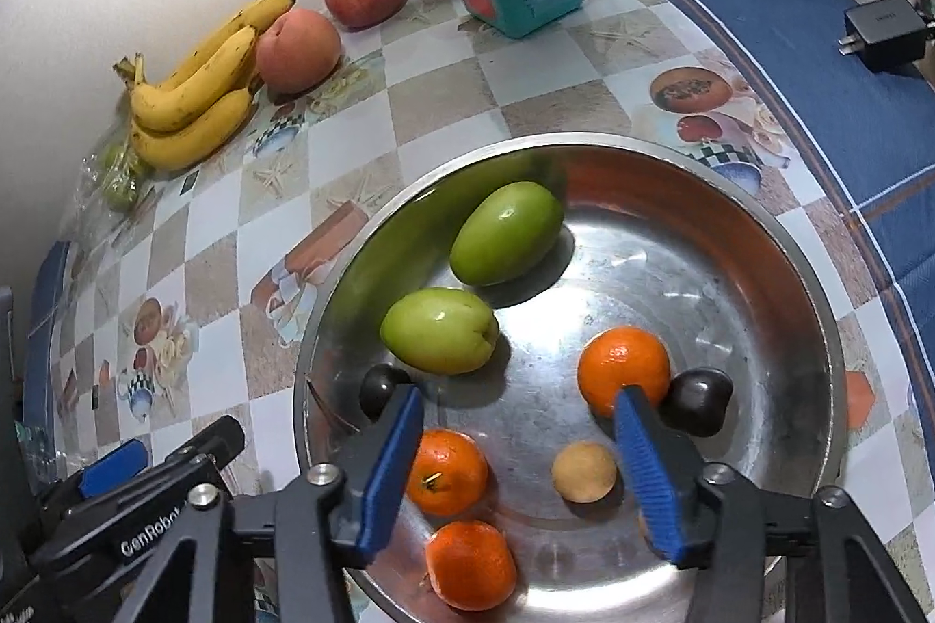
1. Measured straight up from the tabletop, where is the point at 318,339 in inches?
1
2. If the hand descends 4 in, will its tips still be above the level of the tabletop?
no
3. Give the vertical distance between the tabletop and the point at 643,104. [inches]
0
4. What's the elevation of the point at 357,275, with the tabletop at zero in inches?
1
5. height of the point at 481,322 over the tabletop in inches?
1
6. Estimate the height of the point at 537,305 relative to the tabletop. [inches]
0
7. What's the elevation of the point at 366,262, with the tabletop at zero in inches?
1
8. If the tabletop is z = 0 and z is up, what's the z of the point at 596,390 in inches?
1
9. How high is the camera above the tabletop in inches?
7
